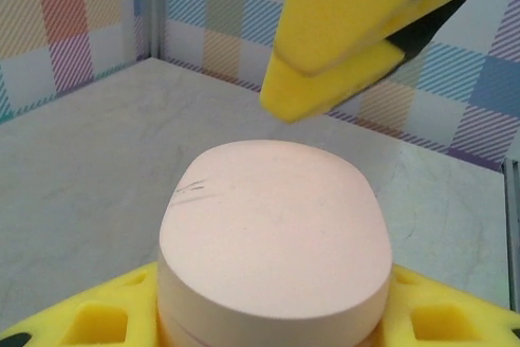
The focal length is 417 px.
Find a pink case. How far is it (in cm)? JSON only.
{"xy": [273, 240], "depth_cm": 6.4}
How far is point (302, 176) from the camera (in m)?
0.081
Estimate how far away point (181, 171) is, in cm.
57.2
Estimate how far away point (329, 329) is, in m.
0.054
